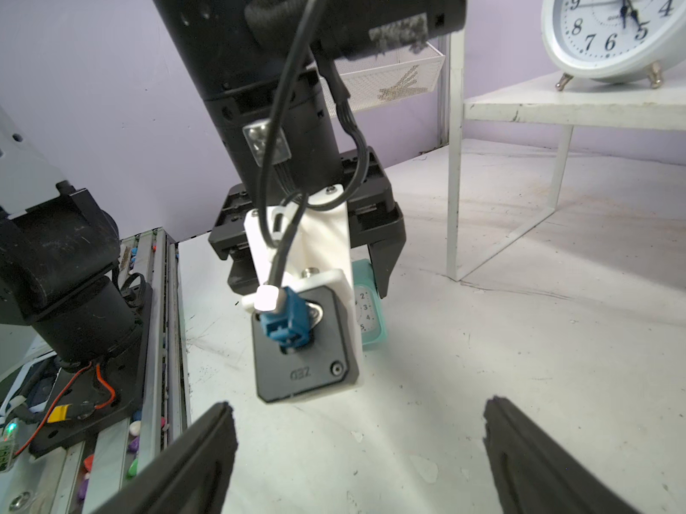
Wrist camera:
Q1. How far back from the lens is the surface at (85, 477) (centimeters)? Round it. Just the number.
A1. 22

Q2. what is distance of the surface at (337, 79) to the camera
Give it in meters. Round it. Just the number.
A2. 0.12

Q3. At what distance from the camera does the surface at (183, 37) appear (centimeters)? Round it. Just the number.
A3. 11

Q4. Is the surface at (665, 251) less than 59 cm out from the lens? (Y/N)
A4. Y.

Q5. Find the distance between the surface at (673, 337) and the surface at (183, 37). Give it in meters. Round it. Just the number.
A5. 0.35

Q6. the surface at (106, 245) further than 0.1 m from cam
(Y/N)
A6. Y.

